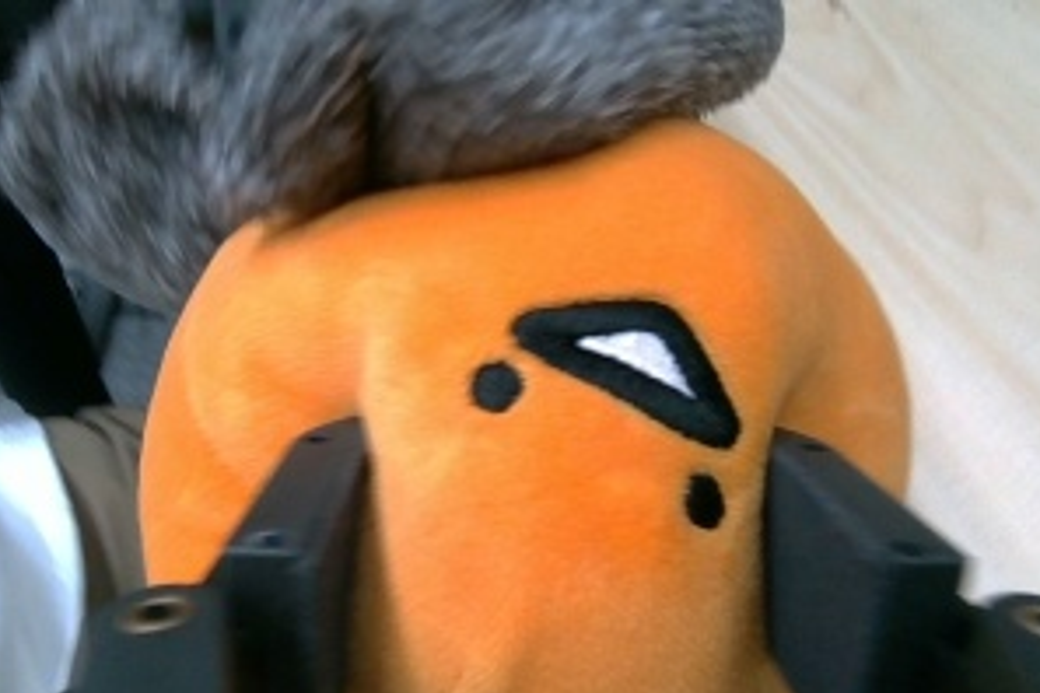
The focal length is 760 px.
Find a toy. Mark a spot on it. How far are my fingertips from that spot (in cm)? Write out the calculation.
Where the fingertips would meet: at (539, 464), depth ≈ 11.2 cm
Toy: at (586, 309), depth ≈ 8.9 cm
Forward = object depth - fingertip depth = 8.9 - 11.2 = -2.3 cm
Right of the fingertips ≈ 0.4 cm
Down from the fingertips ≈ -1.9 cm
Total distance = √(forward² + right² + down²) = √((-2.3)² + 0.4² + (-1.9)²) = 3.0 cm
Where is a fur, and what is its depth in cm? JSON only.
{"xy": [246, 148], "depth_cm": 10.3}
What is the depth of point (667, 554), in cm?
8.2
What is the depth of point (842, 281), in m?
0.12
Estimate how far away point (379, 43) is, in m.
0.09
